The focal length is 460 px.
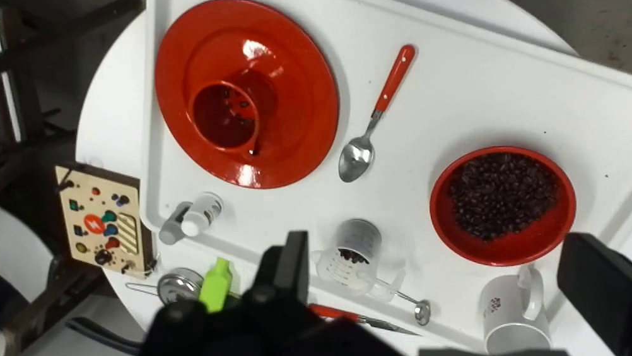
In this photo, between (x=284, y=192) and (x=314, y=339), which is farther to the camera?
(x=284, y=192)

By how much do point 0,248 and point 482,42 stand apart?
62.30 inches

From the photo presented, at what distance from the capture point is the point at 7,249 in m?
1.499

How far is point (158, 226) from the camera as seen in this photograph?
785 mm

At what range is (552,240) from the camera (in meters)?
0.541

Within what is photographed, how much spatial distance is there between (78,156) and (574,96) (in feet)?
2.440

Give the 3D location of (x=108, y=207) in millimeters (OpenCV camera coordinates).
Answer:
(-343, 51, 789)

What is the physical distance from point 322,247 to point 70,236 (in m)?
0.464

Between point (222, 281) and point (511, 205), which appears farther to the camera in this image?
point (222, 281)

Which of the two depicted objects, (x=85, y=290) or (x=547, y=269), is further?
(x=85, y=290)

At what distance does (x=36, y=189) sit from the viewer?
146.1 centimetres

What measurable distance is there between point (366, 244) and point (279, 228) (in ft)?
0.541

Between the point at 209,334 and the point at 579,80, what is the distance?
0.526m

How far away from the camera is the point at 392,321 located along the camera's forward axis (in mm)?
714

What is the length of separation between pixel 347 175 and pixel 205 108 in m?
0.202

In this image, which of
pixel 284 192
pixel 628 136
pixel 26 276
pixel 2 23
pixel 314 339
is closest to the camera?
pixel 314 339

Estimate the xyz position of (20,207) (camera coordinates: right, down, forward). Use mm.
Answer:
(-923, 94, 1508)

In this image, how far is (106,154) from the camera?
774mm

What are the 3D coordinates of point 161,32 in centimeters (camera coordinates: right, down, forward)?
(-20.1, -19.0, 62.8)

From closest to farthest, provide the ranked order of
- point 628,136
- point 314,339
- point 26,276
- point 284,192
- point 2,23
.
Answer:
1. point 314,339
2. point 628,136
3. point 284,192
4. point 2,23
5. point 26,276

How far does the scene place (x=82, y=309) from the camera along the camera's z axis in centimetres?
188.2

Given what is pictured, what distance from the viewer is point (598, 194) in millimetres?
550

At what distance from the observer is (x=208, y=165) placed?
69.3 centimetres
